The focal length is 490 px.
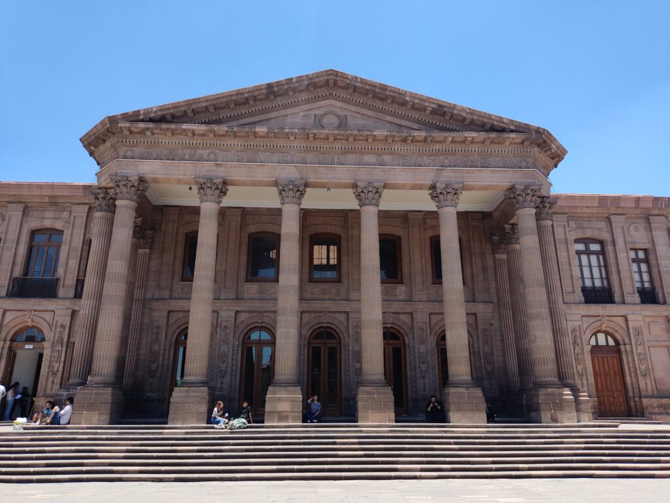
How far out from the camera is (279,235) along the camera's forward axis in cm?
2233

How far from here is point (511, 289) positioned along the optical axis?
819 inches

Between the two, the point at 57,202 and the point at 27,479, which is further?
the point at 57,202

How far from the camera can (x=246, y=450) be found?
12477 millimetres

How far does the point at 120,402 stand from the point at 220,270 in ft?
23.0

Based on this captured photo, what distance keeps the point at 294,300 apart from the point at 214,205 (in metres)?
4.58

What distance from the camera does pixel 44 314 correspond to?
2053 cm

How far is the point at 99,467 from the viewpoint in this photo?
1142 cm

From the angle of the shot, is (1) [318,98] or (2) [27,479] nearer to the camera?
(2) [27,479]

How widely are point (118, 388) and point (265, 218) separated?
9.52 m

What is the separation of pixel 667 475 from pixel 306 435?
866 centimetres

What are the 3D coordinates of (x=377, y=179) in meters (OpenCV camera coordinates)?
(1.58, -2.65, 18.14)

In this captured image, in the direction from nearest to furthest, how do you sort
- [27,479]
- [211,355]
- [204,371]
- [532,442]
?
[27,479] → [532,442] → [204,371] → [211,355]

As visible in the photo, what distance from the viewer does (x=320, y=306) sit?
69.1 ft

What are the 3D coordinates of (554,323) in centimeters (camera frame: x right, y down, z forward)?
(808, 266, 1808)

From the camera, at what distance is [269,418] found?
15.2 metres

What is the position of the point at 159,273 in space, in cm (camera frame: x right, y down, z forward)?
(-762, 95, 2139)

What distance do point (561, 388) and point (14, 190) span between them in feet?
77.0

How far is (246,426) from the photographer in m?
14.5

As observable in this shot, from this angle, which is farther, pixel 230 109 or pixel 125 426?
pixel 230 109

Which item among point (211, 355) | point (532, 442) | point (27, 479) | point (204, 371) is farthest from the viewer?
point (211, 355)

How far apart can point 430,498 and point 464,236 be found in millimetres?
15210

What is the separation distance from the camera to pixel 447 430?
14219 millimetres
